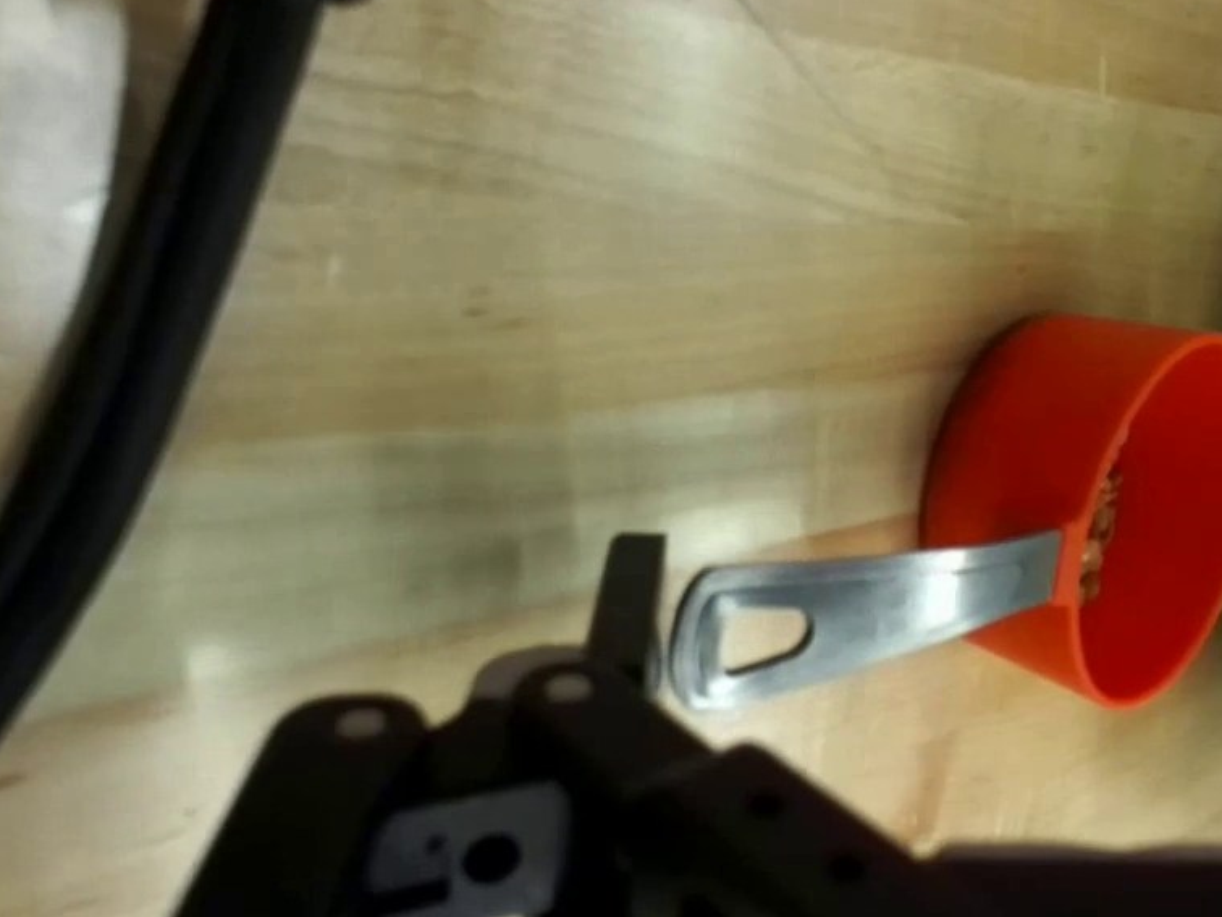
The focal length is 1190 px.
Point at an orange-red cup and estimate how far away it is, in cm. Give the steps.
Pixel: (1095, 393)
Edges: (1055, 680), (1123, 323)
Apparent size = sqrt((1123 - 1055)^2 + (680 - 323)^2) = 363 px
Actual size: about 6.6 cm
Distance from the camera = focal length * actual size / apparent size = 1190 * 6.6 / 363 = 21.6 cm
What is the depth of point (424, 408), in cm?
14.4
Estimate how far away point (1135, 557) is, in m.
0.246
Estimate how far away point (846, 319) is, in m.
0.195
